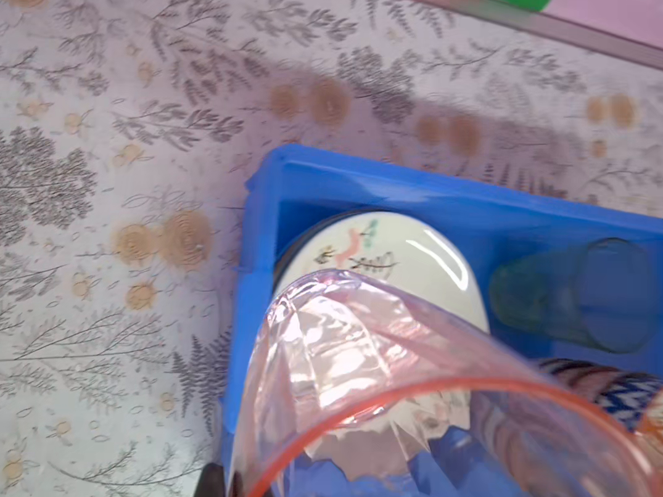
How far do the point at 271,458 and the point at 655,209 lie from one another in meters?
0.61

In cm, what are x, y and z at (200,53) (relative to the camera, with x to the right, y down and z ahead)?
(-11.1, -15.3, 33.0)

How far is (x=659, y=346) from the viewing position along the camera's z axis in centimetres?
40.9

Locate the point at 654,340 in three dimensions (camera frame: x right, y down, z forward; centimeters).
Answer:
(25.5, 7.1, 41.2)

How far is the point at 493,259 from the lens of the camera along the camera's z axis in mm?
455

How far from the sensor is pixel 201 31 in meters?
0.33

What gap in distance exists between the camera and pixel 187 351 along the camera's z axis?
0.32 m

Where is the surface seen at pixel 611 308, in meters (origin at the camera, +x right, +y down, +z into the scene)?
(0.241, 0.050, 0.441)

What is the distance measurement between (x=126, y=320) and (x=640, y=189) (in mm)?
570

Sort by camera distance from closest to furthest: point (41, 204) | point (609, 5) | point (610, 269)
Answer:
point (41, 204) → point (610, 269) → point (609, 5)

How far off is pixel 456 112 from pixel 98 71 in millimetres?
336

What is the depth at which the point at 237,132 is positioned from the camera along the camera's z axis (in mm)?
343

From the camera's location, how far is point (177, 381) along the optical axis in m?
0.31

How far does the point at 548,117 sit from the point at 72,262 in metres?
0.49

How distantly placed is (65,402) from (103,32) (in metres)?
0.27

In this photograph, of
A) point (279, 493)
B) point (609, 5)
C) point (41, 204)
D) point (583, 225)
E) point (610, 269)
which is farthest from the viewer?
point (609, 5)

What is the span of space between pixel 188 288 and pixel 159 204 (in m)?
0.07

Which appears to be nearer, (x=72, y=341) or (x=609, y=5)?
(x=72, y=341)

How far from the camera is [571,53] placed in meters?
0.52

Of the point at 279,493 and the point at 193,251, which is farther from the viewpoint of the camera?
the point at 193,251

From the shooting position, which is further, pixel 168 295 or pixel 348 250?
pixel 348 250

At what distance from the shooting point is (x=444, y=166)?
17.27 inches

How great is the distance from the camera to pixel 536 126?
1.619 ft
